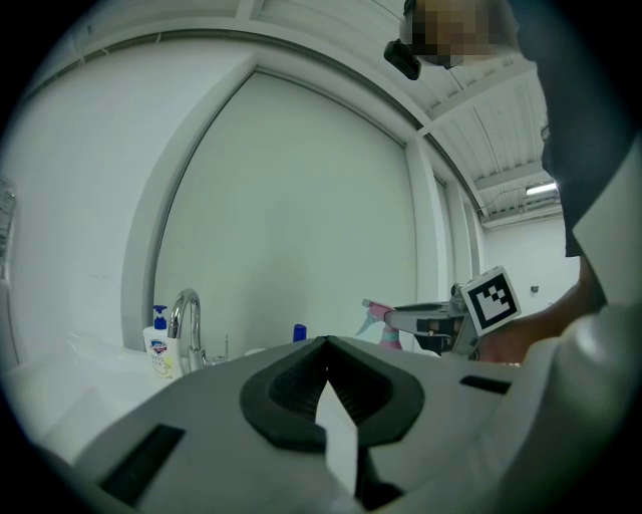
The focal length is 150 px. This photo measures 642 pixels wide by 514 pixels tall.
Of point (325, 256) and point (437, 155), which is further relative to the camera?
point (437, 155)

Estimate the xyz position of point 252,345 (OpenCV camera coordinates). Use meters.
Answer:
(-0.271, 0.339, 0.498)

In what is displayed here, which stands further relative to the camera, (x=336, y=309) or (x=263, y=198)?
(x=336, y=309)

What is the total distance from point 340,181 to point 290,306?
27.30 inches

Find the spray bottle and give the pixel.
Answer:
(388, 337)

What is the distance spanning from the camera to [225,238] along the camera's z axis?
503mm

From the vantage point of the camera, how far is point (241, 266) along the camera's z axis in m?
0.520

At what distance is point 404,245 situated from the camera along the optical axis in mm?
988

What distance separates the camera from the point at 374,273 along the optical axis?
2.681 feet

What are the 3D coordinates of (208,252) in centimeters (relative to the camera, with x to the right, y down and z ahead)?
(-41.5, -1.7, 46.9)

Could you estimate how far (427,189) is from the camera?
1054mm

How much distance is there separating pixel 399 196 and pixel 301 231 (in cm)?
86.8

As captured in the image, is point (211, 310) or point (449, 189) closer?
point (211, 310)

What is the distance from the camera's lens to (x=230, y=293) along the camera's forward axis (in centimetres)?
49.1

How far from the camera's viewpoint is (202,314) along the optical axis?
1.420 ft

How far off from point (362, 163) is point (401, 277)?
807mm

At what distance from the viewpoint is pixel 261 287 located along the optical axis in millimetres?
545

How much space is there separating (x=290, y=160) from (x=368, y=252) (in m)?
0.629
